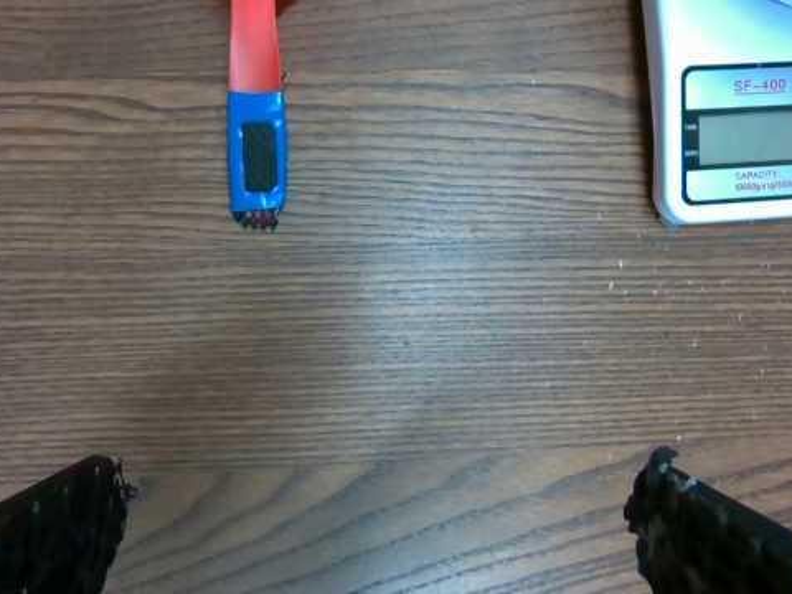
Prompt: Report the white scale seen at (782, 73)'s offset above or below the gripper's aim line in the gripper frame. Report lengths in cm. Answer in a sentence.
Response: To line the gripper up with the white scale seen at (782, 73) in its own frame, it must move 5.9 cm up.

Prompt: I need the approach-axis distance from the fingertips to the white scale seen at (782, 73). Report lengths in cm. Answer in a sentence.
Response: In the pointing direction, the distance still to close between the jaws and the white scale seen at (782, 73) is 16.6 cm.

Prompt: Compared with the jaws, is the white scale seen at (782, 73) on the left or the right? Answer in a sentence.
Response: From the hand's current position, the white scale seen at (782, 73) is to the right.

